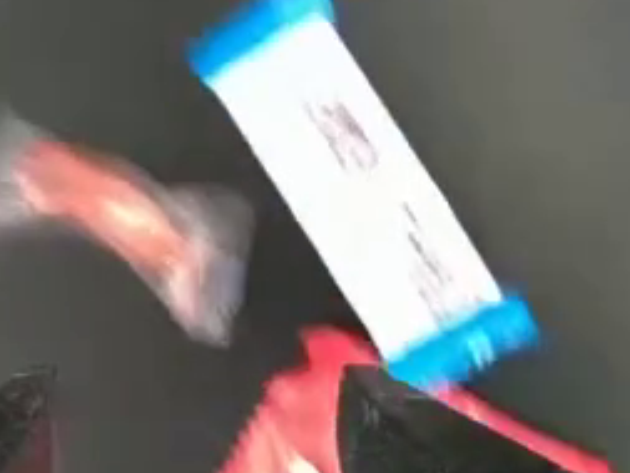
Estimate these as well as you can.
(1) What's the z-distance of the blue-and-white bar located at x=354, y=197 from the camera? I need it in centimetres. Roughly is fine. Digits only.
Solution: 18
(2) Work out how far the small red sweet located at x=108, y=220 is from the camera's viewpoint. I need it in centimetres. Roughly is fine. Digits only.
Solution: 20
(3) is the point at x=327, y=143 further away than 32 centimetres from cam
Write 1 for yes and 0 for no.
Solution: 0
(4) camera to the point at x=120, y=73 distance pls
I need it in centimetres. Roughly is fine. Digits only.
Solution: 20
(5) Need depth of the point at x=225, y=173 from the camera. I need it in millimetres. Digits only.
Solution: 198
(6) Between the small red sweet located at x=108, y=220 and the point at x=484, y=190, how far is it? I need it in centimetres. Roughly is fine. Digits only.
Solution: 9
